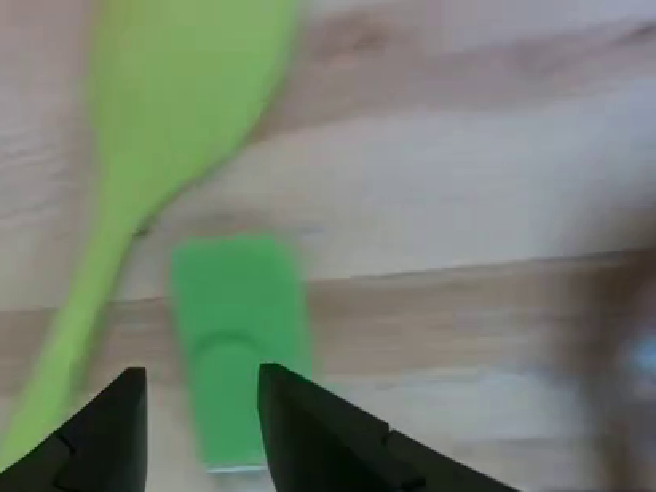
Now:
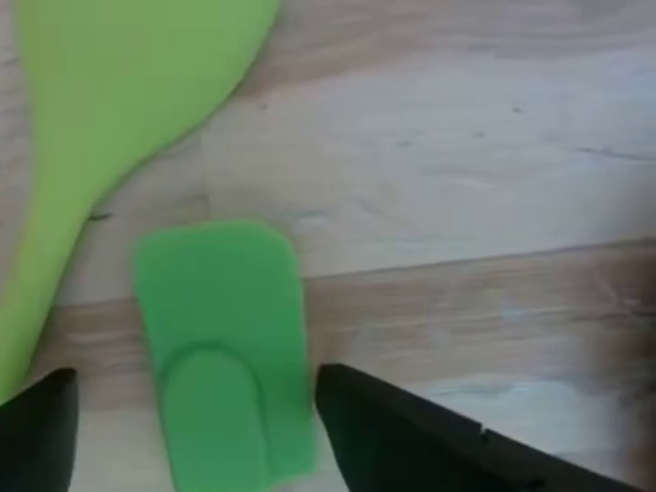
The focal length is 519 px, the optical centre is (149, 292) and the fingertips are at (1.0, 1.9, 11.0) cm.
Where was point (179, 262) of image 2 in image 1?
[207, 266]
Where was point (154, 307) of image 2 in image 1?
[186, 303]
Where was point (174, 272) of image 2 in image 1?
[203, 274]
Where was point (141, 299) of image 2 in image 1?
[176, 297]
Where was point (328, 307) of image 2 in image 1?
[325, 306]
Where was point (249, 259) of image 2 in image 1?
[262, 264]
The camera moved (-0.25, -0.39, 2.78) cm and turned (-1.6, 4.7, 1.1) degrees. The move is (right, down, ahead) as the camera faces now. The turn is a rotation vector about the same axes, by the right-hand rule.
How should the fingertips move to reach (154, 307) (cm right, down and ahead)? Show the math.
Match in image 1: (186, 303)
Lens distortion: small
Without the rotation = (186, 303) rotated by (1.6, -4.7, -1.1) degrees = (143, 288)
Shift in y = 288 - 307 = -19 px
Pixels from centre = 288 - 292 = -4 px
Depth = (focal length · move down - pixels from centre · move ahead) / shift = (519 · (-0.39) - (-4) · 2.78) / (-19) = (-202.41 - (-11.12)) / (-19) = -191.29 / (-19) = 10.1 cm
Right of the camera = (x - centre x) · depth / focal length = (154 - 149) · 10.1 / 519 = 0.1 cm
Down from the camera = (y - centre y) · depth / focal length = (307 - 292) · 10.1 / 519 = 0.3 cm
Offset = (right, down, depth) - fingertips = (0.1, 0.3, 10.1) - (1.0, 1.9, 11.0) = (-0.9, -1.6, -0.9) cm
Between the fingers? no
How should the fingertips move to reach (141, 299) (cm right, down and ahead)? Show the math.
Match in image 1: (176, 297)
Lens distortion: small
Without the rotation = (176, 297) rotated by (1.6, -4.7, -1.1) degrees = (133, 282)
Shift in y = 282 - 299 = -17 px
Pixels from centre = 282 - 292 = -10 px
Depth = (focal length · move down - pixels from centre · move ahead) / shift = (519 · (-0.39) - (-10) · 2.78) / (-17) = (-202.41 - (-27.8)) / (-17) = -174.61 / (-17) = 10.3 cm
Right of the camera = (x - centre x) · depth / focal length = (141 - 149) · 10.3 / 519 = -0.2 cm
Down from the camera = (y - centre y) · depth / focal length = (299 - 292) · 10.3 / 519 = 0.1 cm
Offset = (right, down, depth) - fingertips = (-0.2, 0.1, 10.3) - (1.0, 1.9, 11.0) = (-1.2, -1.8, -0.7) cm
Between the fingers? no
